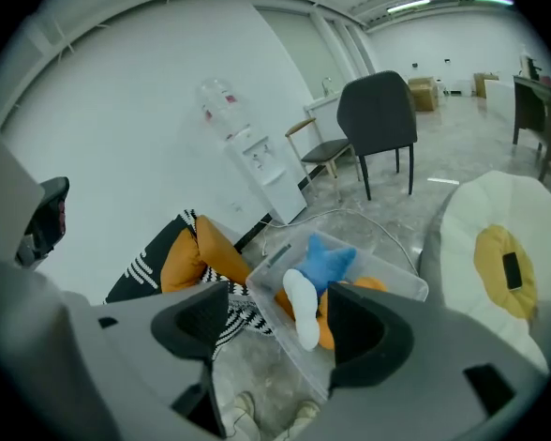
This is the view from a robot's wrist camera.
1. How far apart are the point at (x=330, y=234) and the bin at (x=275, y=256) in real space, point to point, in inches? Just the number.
18.8
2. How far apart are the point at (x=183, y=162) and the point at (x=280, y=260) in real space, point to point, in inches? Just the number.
39.5
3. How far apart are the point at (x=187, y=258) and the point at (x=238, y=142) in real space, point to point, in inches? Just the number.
30.4
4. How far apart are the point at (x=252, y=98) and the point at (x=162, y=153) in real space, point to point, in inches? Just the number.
36.3
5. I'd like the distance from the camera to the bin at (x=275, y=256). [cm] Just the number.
72.5
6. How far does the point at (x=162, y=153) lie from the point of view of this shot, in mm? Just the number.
826
